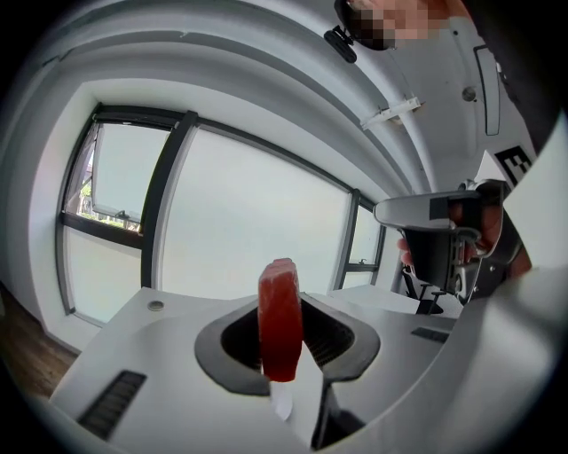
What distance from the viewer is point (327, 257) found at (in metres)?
1.334

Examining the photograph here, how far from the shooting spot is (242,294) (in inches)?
37.61

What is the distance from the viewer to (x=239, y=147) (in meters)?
0.859

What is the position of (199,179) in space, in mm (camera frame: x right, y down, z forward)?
(-547, -328, 764)

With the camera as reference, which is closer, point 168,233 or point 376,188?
point 168,233

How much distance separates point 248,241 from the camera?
3.115 feet

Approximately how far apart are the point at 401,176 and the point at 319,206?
3.432ft

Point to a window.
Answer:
[256,223]

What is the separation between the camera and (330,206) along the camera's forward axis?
1296 millimetres

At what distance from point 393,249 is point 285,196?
174.2cm

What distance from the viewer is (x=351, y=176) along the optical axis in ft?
3.679

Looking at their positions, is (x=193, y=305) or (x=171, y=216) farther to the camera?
(x=171, y=216)

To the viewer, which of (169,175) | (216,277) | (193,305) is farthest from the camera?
(216,277)

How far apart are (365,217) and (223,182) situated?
1.618 m

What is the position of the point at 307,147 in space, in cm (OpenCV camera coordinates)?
(17.7, -59.9, 88.1)

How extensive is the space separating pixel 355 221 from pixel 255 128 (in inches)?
50.72

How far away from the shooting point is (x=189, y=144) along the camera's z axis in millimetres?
689

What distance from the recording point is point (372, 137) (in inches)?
32.73
